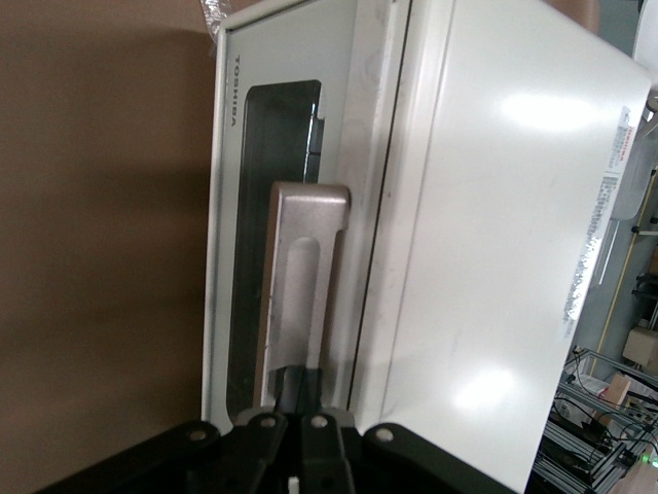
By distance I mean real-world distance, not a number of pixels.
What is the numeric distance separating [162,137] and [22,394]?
0.201 m

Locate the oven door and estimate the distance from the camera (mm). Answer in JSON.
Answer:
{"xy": [231, 205], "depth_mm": 258}

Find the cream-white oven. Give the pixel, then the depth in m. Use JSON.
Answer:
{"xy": [503, 238], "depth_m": 0.182}

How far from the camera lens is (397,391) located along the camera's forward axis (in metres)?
0.165

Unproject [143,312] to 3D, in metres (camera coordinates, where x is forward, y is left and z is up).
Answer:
(0.303, 0.146, -0.050)

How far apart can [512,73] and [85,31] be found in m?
0.243

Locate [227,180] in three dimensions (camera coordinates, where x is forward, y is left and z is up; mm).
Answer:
(265, 71, 45)

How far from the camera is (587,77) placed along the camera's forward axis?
188mm

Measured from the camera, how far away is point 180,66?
273 mm

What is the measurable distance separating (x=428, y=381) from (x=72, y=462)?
0.957 ft

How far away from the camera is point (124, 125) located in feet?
0.860

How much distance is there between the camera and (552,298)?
0.236 m

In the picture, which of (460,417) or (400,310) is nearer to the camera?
(400,310)

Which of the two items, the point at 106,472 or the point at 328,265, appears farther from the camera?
the point at 328,265

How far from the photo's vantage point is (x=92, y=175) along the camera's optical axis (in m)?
0.259

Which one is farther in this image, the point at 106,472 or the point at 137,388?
the point at 137,388

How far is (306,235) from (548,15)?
131 millimetres

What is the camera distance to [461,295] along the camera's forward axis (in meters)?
0.174

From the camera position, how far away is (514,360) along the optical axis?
22.6cm
